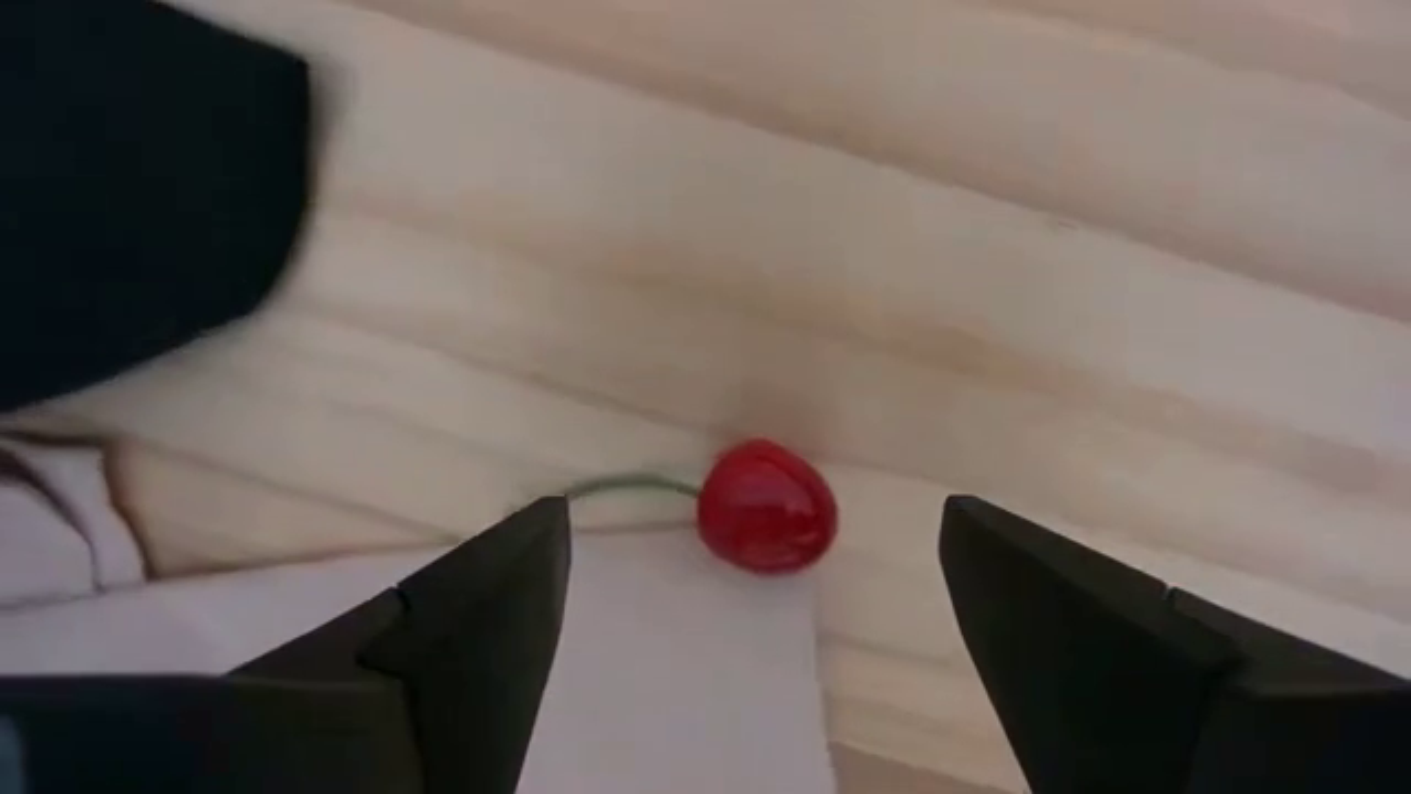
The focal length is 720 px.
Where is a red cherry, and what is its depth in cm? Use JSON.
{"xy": [768, 506], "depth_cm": 13.2}
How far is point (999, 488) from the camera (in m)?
0.136
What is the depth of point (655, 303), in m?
0.132
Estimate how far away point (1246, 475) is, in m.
0.131
